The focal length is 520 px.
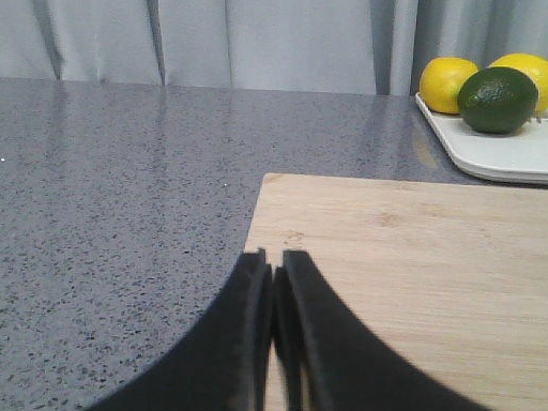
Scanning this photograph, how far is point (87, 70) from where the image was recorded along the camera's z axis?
674 millimetres

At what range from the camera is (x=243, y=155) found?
0.455m

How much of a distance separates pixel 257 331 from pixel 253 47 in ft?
1.998

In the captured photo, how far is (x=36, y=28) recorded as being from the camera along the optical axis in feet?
2.135

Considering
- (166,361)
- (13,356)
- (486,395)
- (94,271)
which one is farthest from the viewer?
(94,271)

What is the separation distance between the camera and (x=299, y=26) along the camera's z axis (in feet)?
2.108

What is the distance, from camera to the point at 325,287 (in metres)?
0.103

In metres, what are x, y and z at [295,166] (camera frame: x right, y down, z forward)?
(0.018, -0.033, 0.436)

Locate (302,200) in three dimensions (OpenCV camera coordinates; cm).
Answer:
(1.8, -0.3, 33.6)

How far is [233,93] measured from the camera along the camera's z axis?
654 mm

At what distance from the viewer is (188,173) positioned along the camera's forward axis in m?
0.414

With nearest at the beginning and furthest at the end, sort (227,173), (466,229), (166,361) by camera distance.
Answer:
(166,361)
(466,229)
(227,173)

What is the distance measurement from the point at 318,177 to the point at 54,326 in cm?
19.7

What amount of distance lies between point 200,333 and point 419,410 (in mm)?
35

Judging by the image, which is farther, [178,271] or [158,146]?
[158,146]

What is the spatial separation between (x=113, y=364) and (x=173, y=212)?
14.1cm

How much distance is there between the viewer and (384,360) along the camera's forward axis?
0.076 metres

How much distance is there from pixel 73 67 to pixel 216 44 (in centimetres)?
19.1

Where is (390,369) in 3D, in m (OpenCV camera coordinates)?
(0.016, 0.022, 0.074)

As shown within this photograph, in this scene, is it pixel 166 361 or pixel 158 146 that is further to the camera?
pixel 158 146

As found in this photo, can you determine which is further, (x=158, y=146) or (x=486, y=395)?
(x=158, y=146)

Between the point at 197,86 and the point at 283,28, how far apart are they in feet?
0.442

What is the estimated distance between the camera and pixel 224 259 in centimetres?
30.0
